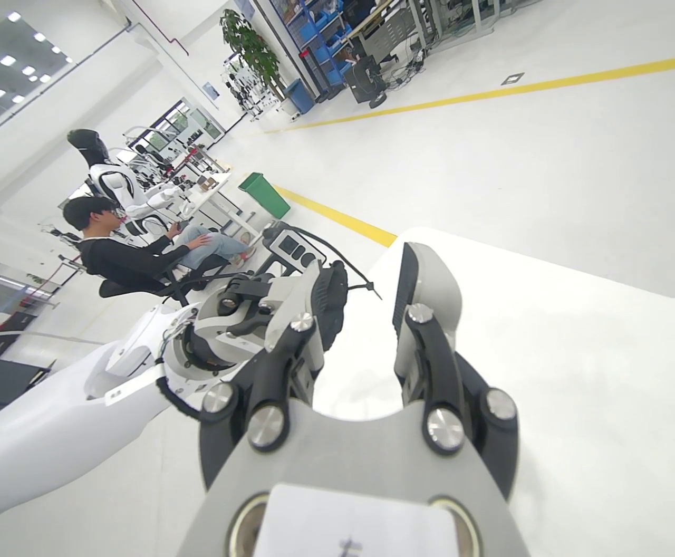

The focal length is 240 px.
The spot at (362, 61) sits three hundred two centimetres from the camera.
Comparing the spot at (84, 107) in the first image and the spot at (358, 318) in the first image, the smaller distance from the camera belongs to the spot at (358, 318) in the first image.
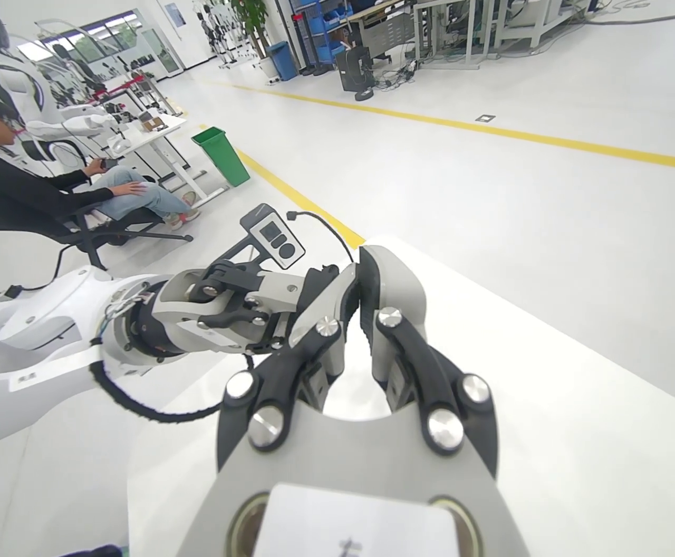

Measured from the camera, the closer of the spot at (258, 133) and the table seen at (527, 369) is the table seen at (527, 369).
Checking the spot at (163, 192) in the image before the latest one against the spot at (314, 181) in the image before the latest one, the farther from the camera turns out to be the spot at (314, 181) in the image before the latest one.
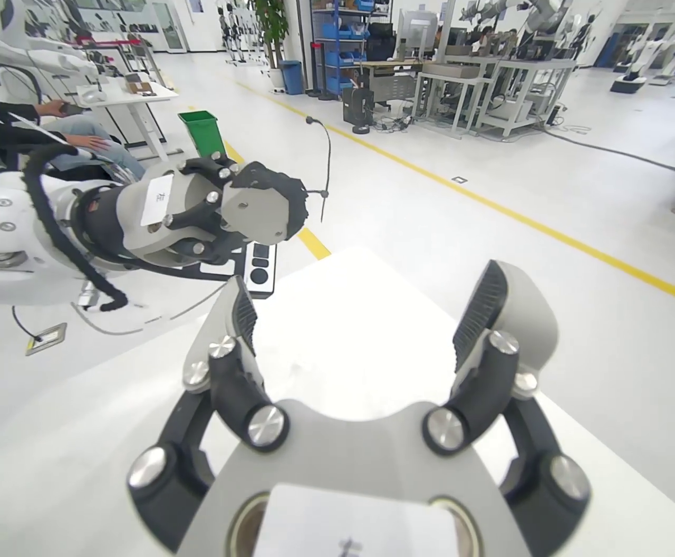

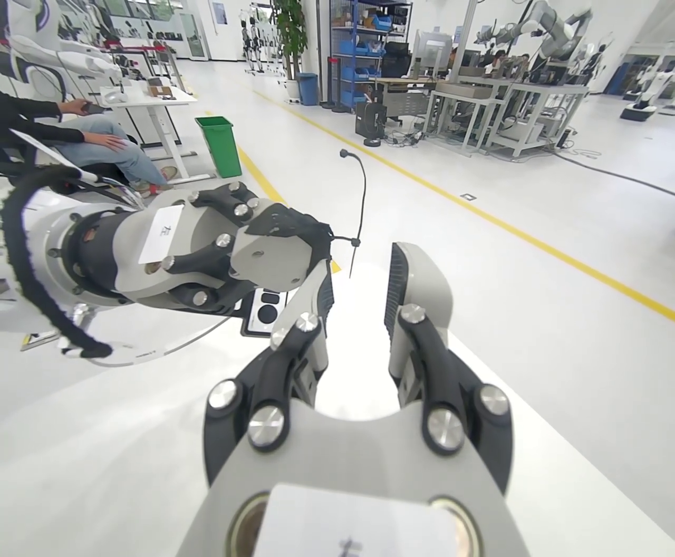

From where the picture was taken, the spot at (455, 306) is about one hundred thirty-two centimetres away.
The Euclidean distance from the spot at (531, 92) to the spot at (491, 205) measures two hundred centimetres.
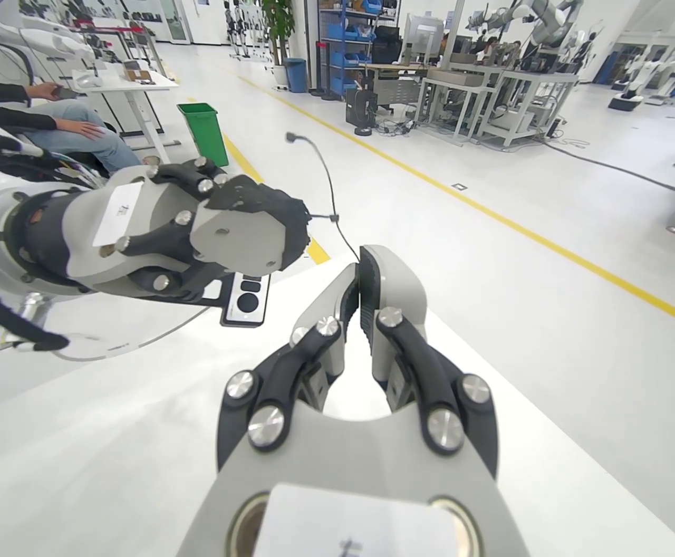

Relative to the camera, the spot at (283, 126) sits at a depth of three hundred twenty-one centimetres.
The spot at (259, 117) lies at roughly three hundred thirty-eight centimetres from the camera.
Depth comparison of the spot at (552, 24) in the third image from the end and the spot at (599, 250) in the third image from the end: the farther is the spot at (552, 24) in the third image from the end.
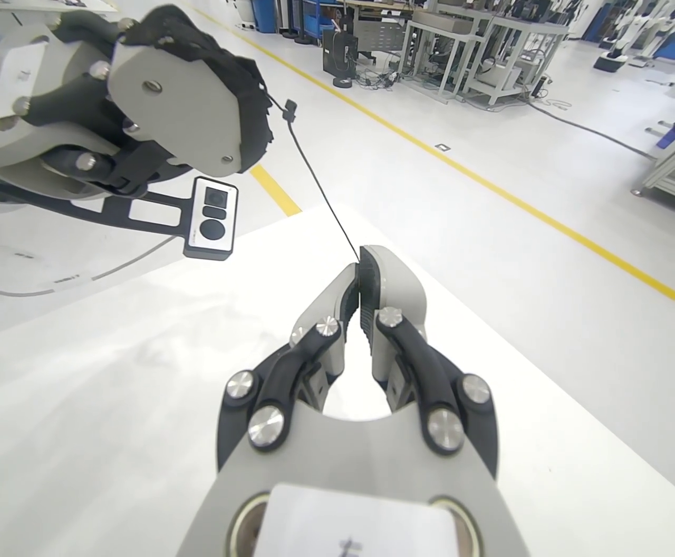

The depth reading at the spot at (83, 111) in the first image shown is four hundred twenty-four centimetres.
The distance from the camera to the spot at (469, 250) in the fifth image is one hundred sixty-three centimetres.
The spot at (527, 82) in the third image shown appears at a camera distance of two hundred seventy-eight centimetres.
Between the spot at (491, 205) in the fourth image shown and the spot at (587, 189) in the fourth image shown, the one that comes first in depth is the spot at (491, 205) in the fourth image shown.
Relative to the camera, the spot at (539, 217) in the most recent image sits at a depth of one hundred seventy-one centimetres.
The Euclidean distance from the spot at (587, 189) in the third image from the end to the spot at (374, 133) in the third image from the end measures two hundred sixty-six centimetres.
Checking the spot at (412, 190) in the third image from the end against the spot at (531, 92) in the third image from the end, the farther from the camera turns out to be the spot at (531, 92) in the third image from the end.
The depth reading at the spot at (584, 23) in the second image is two hundred seventy-eight centimetres.
